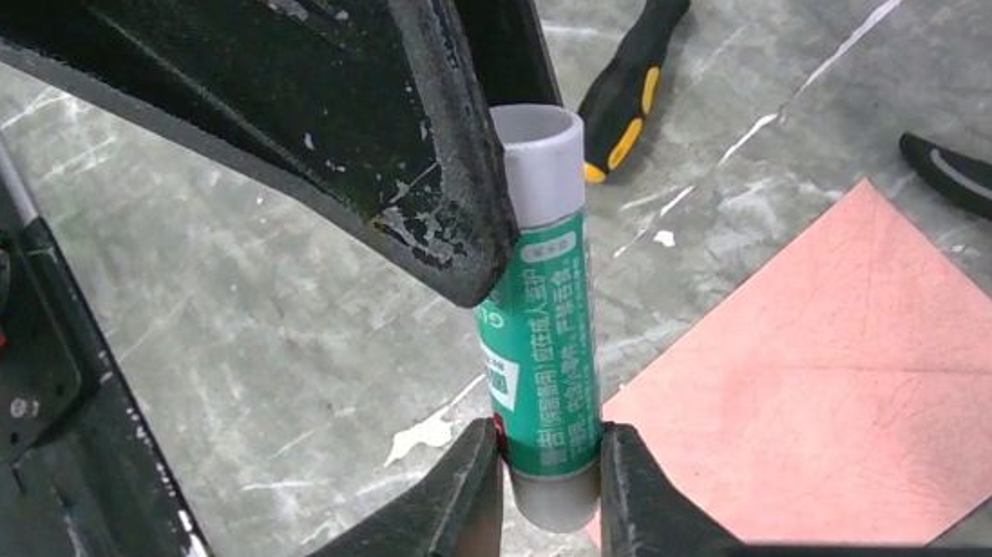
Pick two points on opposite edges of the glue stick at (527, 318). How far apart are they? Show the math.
Actual size ≈ 1.8 cm
Edge pixels: (479, 322), (591, 314)
Size in the image = √((591 - 479)² + (322 - 314)²) = 112 px
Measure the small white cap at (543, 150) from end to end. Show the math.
Actual size ≈ 1.7 cm
Edge pixels: (533, 106), (559, 218)
Size in the image = √((559 - 533)² + (218 - 106)²) = 115 px
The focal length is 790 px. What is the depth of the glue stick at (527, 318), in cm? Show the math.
Distance = focal length × actual size / size in the image = 790 × 1.8 / 112 = 12.7 cm
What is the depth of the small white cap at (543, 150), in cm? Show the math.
Distance = focal length × actual size / size in the image = 790 × 1.7 / 115 = 11.7 cm
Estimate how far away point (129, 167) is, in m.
0.424
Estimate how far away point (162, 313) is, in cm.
40.1
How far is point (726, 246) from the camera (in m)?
0.301
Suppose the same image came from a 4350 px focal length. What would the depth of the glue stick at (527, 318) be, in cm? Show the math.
Distance = focal length × actual size / size in the image = 4350 × 1.8 / 112 = 69.9 cm
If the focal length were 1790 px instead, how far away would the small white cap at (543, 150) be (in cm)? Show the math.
Distance = focal length × actual size / size in the image = 1790 × 1.7 / 115 = 26.5 cm
